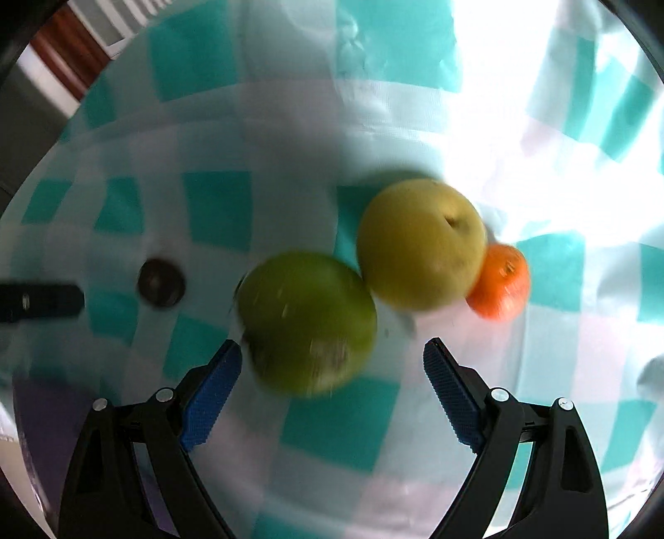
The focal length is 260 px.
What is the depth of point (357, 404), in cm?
12.4
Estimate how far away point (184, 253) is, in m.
0.18
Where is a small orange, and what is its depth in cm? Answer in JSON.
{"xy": [500, 282], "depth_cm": 10.3}
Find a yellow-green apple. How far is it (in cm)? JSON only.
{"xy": [419, 244], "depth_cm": 9.6}
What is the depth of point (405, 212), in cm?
10.0
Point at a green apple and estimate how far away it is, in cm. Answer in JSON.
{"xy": [307, 323], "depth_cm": 9.5}
